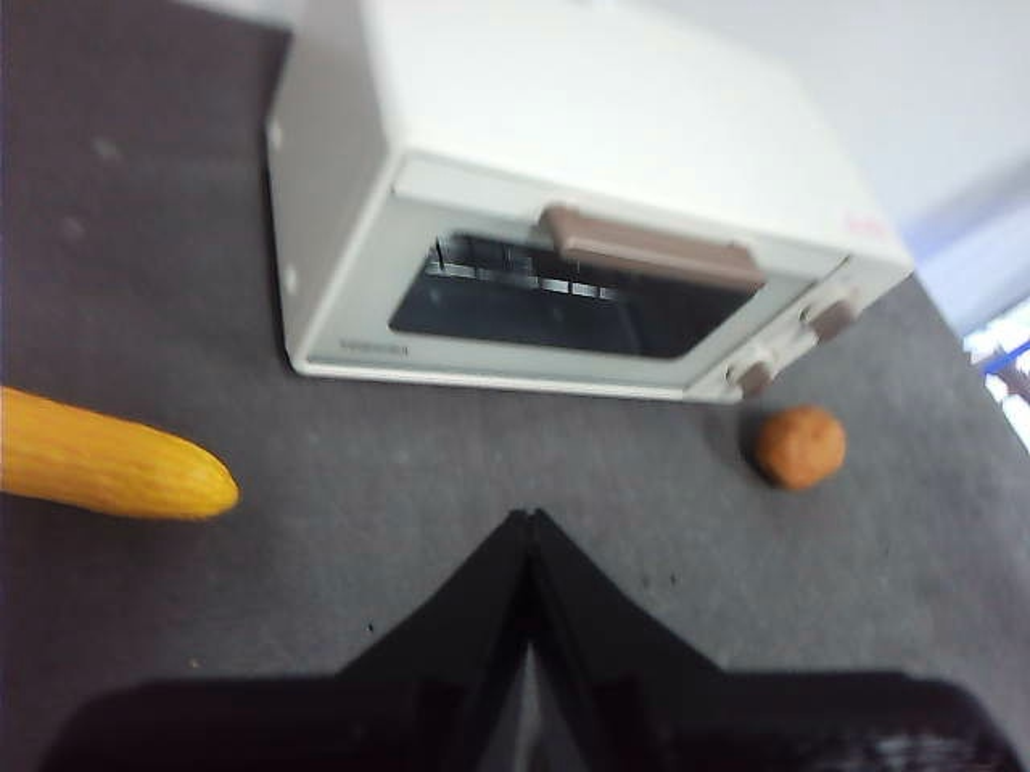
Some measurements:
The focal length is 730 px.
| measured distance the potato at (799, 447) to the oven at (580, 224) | 31.8 cm |
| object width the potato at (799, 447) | 7.4 cm |
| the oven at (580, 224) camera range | 34.6 cm |
